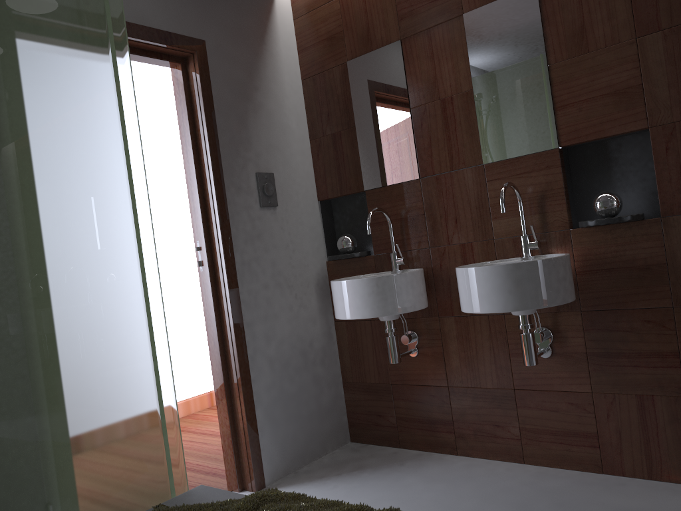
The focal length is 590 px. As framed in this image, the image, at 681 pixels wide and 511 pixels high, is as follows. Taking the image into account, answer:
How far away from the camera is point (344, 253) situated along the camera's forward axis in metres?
2.95

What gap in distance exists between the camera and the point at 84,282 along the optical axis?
1318mm

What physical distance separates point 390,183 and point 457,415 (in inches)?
43.5

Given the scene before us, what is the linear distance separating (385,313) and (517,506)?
0.85 meters

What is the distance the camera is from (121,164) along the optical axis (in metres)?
1.42

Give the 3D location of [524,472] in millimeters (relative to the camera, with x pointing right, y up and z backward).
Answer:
(746, -881, -2392)

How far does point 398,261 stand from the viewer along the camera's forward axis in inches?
107

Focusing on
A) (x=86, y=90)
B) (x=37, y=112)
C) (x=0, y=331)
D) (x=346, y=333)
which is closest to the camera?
(x=0, y=331)

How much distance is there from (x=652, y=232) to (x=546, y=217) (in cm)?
38

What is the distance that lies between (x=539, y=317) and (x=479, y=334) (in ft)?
0.99

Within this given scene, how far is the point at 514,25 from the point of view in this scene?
2340 mm

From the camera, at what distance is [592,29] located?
2165 millimetres

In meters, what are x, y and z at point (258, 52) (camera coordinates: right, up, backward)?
(-0.40, 0.98, -2.86)

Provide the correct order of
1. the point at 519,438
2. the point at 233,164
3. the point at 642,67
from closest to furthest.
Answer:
1. the point at 642,67
2. the point at 519,438
3. the point at 233,164

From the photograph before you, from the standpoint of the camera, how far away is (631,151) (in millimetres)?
2220

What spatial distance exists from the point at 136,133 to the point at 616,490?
2003 mm

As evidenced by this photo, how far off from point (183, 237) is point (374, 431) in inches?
83.9

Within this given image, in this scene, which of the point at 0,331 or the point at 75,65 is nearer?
the point at 0,331

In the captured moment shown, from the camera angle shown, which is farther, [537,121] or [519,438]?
[519,438]

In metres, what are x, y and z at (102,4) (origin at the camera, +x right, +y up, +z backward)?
(-0.57, 0.61, -1.42)

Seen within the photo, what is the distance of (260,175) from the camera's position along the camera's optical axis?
277cm

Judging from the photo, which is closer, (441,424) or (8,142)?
(8,142)

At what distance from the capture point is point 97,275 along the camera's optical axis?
4.41 feet
